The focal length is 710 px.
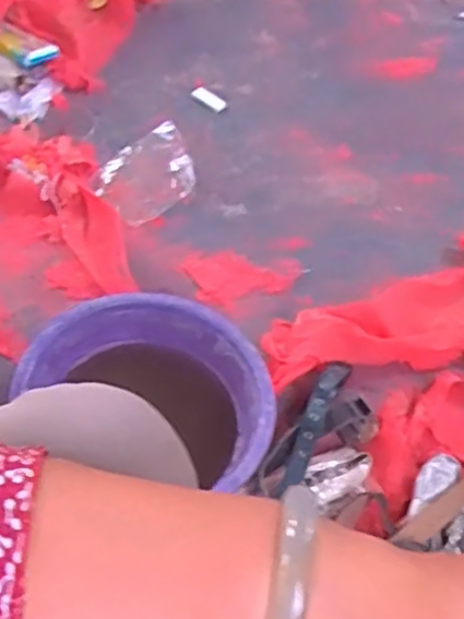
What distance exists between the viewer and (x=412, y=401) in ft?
3.190

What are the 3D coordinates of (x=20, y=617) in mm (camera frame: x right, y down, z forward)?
(-82, 119, 265)

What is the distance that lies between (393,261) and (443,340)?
0.667ft

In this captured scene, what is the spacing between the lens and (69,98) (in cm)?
123.2

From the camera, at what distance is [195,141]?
3.855 ft

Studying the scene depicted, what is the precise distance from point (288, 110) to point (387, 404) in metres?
0.579

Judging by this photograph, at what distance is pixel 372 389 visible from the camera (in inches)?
38.15

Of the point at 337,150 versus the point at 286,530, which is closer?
the point at 286,530

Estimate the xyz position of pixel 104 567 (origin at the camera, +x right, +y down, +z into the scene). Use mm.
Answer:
(-50, 102, 273)

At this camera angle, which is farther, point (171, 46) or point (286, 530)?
point (171, 46)

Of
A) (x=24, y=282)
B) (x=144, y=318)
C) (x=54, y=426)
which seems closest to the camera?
(x=54, y=426)

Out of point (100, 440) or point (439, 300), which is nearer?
point (100, 440)

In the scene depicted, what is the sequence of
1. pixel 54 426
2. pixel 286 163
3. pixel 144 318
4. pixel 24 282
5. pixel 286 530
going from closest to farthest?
1. pixel 286 530
2. pixel 54 426
3. pixel 144 318
4. pixel 24 282
5. pixel 286 163

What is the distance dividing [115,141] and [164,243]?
0.214 meters

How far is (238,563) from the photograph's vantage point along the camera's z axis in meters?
0.273

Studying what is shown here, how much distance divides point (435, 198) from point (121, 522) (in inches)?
41.12

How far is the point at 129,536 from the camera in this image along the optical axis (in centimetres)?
27.8

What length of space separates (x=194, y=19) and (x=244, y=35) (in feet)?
0.319

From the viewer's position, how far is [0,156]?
1126 mm

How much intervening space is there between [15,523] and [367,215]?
99.3 cm

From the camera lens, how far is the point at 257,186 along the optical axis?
1160 mm

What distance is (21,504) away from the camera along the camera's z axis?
0.277 m

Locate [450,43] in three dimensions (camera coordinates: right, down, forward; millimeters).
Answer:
(435, -528, 1493)
